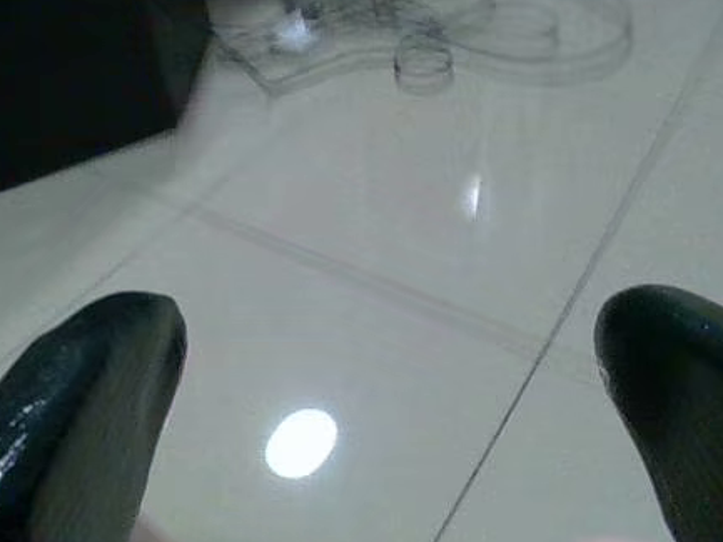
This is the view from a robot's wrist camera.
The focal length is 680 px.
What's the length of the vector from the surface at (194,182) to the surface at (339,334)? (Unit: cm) 39.1
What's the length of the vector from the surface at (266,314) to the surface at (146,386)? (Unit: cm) 77.9
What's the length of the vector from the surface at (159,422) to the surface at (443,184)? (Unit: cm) 95.1
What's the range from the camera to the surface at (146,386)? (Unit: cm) 8.6
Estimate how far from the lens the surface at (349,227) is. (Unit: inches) 37.9
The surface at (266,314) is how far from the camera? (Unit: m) 0.859
